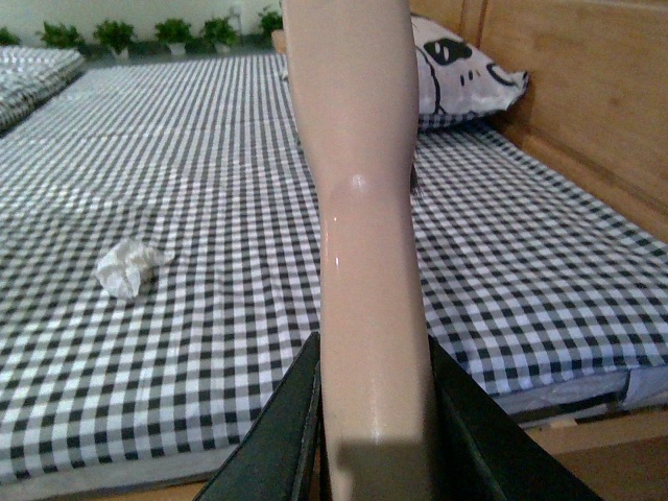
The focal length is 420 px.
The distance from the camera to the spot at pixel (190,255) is 20.5 inches.
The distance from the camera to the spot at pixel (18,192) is 26.4 inches.
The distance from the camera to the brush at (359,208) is 3.7 inches.
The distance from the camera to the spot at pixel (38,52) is 50.3 inches.
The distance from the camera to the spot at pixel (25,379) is 14.6 inches.
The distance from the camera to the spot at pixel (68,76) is 48.6 inches.
